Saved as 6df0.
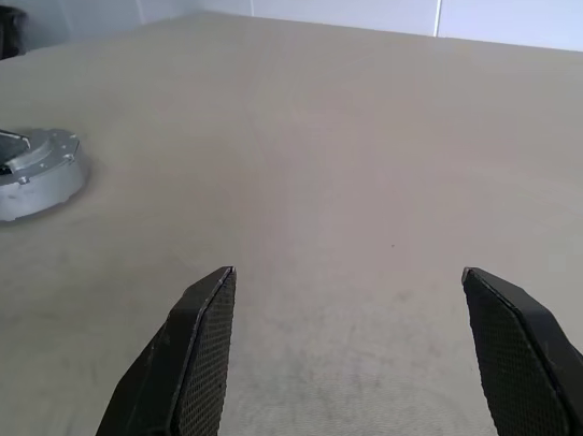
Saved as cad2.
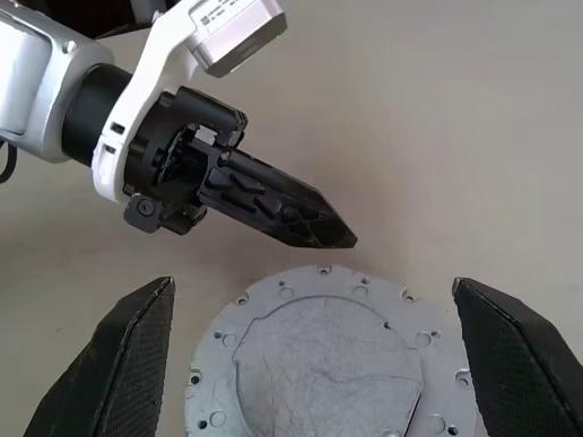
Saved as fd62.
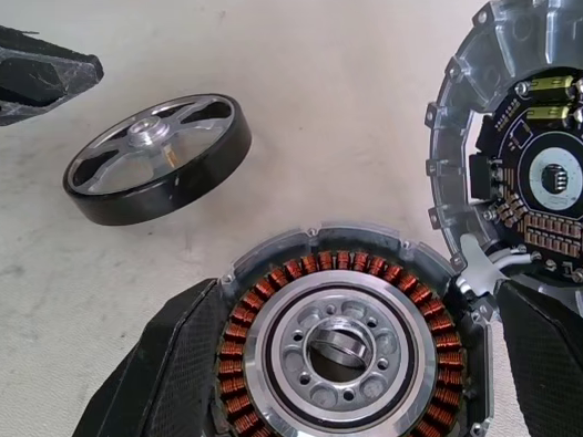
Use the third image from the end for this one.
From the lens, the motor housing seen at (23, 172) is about 27.7 cm away.
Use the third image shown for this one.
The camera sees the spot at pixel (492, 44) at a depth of 10.6 cm.
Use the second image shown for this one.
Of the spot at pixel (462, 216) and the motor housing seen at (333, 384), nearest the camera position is the motor housing seen at (333, 384).
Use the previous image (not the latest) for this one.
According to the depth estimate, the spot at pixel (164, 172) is 18.1 cm from the camera.
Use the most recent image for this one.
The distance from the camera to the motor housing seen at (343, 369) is 13.2 cm.
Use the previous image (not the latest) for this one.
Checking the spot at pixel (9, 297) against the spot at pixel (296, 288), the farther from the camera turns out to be the spot at pixel (9, 297).
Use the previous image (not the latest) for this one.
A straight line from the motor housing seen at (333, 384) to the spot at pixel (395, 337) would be 3.1 cm long.
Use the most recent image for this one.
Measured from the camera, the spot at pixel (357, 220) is 19.4 cm away.
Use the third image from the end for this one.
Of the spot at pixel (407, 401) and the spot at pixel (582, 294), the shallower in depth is the spot at pixel (407, 401).
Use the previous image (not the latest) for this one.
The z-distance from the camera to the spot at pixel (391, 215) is 27.5 cm.
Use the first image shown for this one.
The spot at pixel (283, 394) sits 17.6 cm from the camera.
